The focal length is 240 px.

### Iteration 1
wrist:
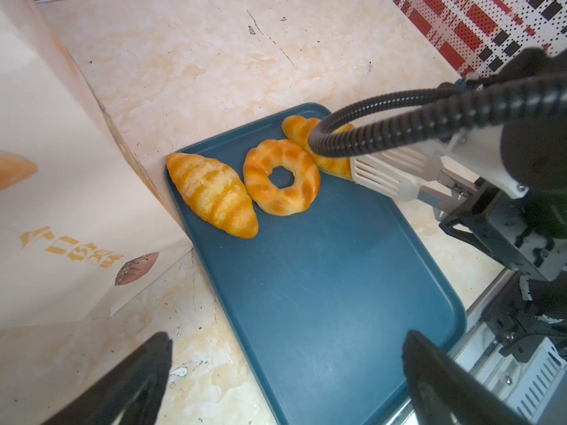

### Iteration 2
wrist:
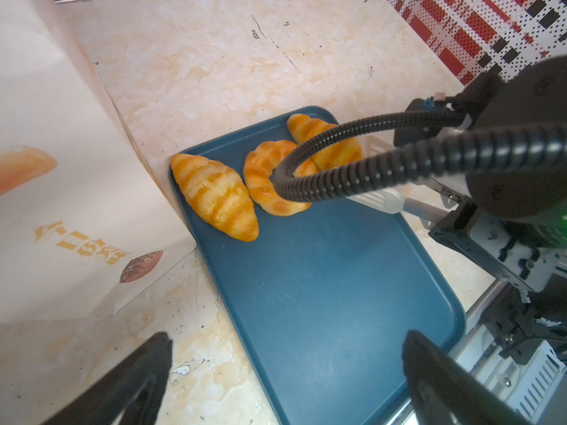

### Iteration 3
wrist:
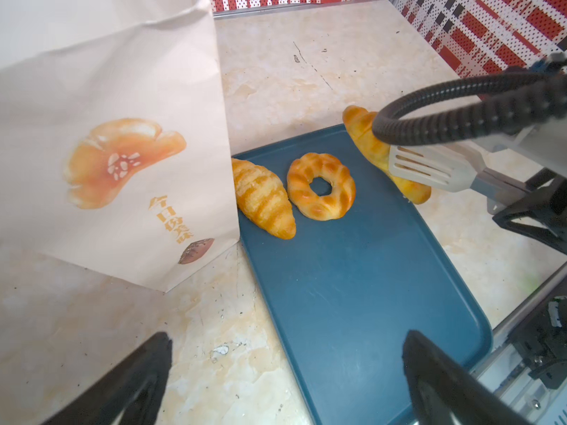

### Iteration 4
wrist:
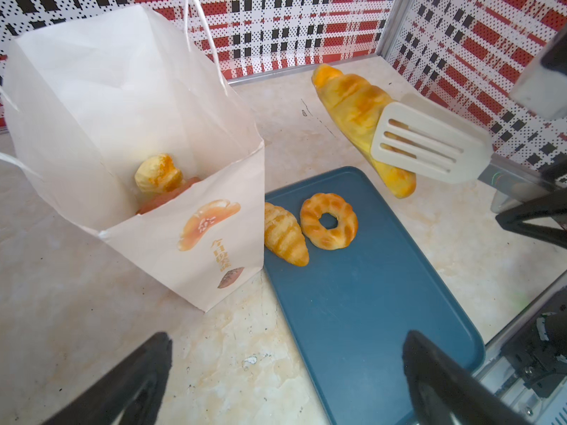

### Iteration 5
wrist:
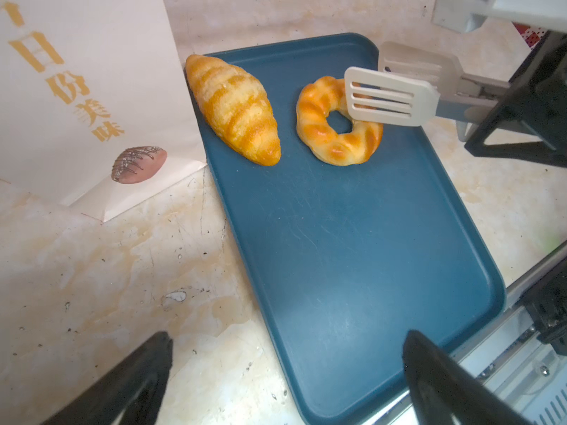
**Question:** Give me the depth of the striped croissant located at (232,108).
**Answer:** about 224 millimeters

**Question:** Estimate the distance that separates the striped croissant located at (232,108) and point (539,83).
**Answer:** about 217 millimeters

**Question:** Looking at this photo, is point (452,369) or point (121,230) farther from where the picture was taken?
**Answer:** point (121,230)

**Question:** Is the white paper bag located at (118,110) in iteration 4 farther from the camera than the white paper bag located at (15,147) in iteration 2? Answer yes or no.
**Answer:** yes

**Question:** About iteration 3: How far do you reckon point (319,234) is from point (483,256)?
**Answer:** about 274 millimeters

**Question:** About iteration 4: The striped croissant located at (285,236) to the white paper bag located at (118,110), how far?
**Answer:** about 267 millimeters

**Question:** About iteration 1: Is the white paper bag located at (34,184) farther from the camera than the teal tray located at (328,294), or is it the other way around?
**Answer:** the teal tray

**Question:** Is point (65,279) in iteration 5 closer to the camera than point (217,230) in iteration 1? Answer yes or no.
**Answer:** yes

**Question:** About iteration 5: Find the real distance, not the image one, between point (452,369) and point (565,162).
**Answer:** about 178 millimeters

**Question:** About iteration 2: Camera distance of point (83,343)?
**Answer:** about 244 millimeters

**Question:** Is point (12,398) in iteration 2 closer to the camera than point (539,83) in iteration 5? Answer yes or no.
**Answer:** no

